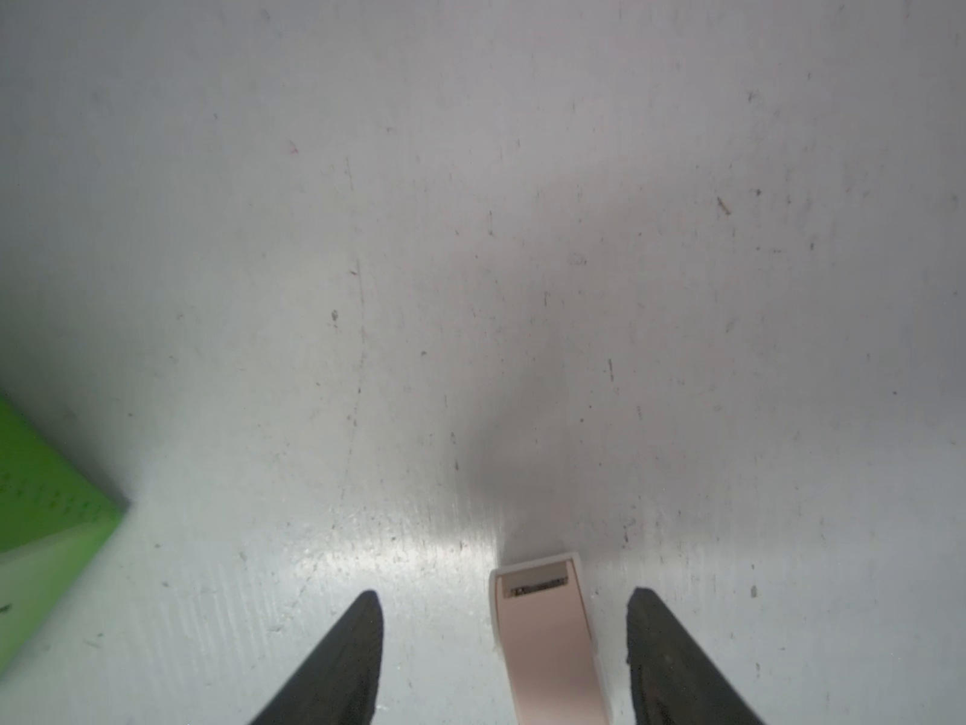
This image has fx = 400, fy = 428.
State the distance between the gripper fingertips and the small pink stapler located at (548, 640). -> 2.7cm.
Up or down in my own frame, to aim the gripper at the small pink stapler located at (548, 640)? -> Down.
